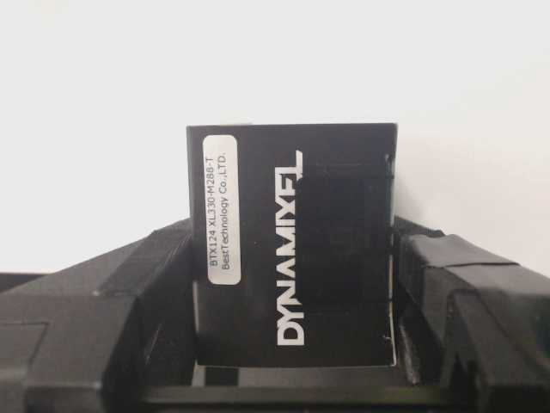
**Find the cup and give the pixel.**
I don't see any cup in this image.

